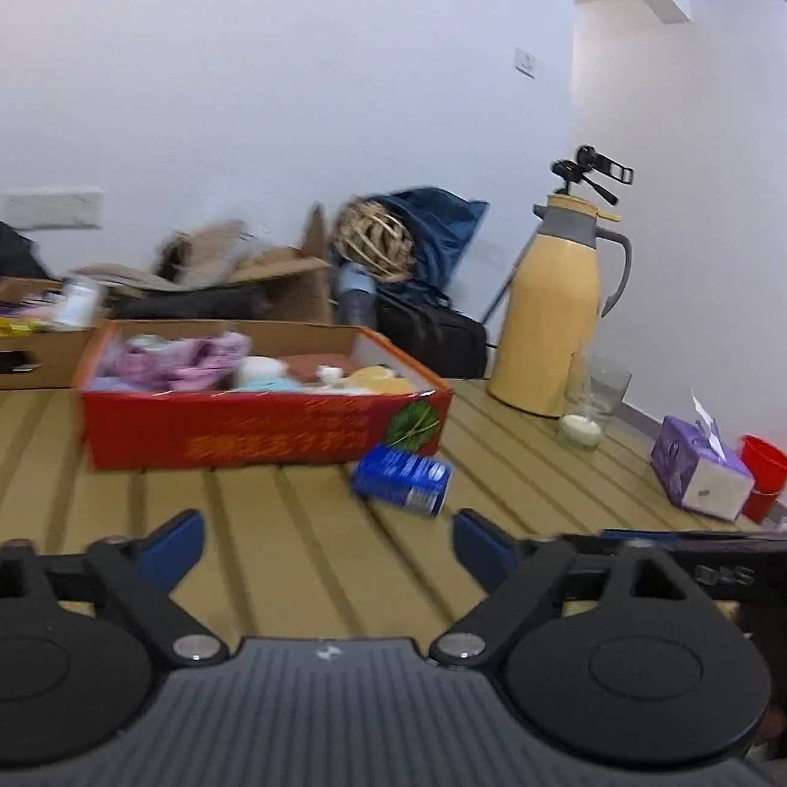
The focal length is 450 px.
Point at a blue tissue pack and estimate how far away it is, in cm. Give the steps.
Location: (411, 482)
Opposite edges: (357, 466), (446, 491)
Span in pixels = sqrt((446 - 357)**2 + (491 - 466)**2) = 92 px
Actual span ~ 7.2 cm
Depth = focal length * actual span / span in pixels = 450 * 7.2 / 92 = 35.2 cm
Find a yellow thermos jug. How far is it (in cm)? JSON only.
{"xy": [553, 315], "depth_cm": 53.5}
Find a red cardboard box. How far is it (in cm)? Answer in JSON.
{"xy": [176, 427], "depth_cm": 32.8}
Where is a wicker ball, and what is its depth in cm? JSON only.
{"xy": [371, 236], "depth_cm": 97.4}
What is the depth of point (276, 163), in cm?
96.8
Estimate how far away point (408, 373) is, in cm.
47.5
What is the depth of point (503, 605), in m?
0.07
